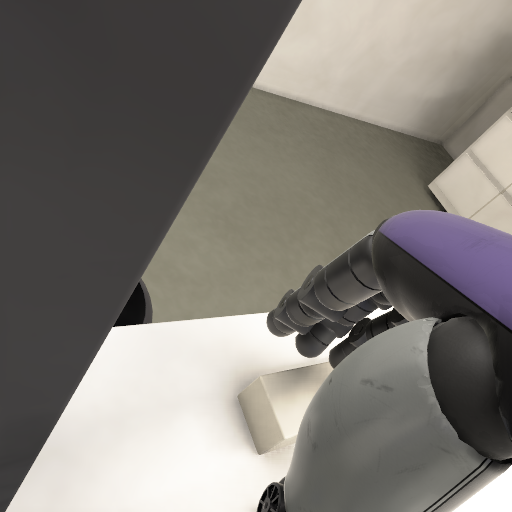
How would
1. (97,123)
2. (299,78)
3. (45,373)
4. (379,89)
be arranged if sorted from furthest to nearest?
(379,89)
(299,78)
(45,373)
(97,123)

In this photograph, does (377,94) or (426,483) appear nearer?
(426,483)

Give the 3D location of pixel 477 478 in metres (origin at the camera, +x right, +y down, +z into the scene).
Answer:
(0.059, 0.059, 0.116)

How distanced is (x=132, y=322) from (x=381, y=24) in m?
2.424

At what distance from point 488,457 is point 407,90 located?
344.2 centimetres

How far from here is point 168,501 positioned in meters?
0.290

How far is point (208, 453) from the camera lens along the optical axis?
0.324 m

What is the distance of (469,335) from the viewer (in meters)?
0.118

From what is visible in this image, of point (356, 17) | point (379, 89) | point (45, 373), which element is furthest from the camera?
point (379, 89)

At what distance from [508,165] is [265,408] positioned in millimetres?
2754

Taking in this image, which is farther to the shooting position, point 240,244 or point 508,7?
point 508,7

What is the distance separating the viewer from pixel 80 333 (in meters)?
0.056

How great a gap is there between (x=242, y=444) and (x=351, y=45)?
9.048ft

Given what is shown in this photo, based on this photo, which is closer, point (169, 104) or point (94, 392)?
point (169, 104)

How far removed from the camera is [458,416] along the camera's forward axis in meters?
0.112

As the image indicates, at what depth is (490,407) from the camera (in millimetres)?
109

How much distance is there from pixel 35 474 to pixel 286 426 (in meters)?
0.167

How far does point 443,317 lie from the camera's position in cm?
13.6

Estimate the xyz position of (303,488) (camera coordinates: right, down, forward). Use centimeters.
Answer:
(1.5, 7.4, 14.0)

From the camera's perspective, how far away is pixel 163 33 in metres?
0.028

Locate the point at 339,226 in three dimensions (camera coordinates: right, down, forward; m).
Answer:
(0.408, -0.144, 2.139)

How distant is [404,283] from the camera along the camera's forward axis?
0.164 metres

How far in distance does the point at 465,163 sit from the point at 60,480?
9.777ft
